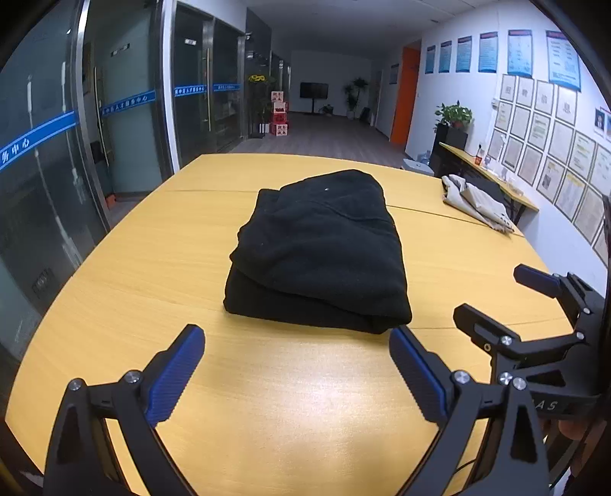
Guess how far the beige garment at pixel column 477, row 202 is from the lens. Round it.

56 cm

From where this photo was taken, how far away is the yellow wooden table at pixel column 153, row 274? Round it.

32 cm

Who is nearer to the camera, the black fleece garment at pixel column 321, row 247 or the spot at pixel column 273, row 431?

the spot at pixel column 273, row 431

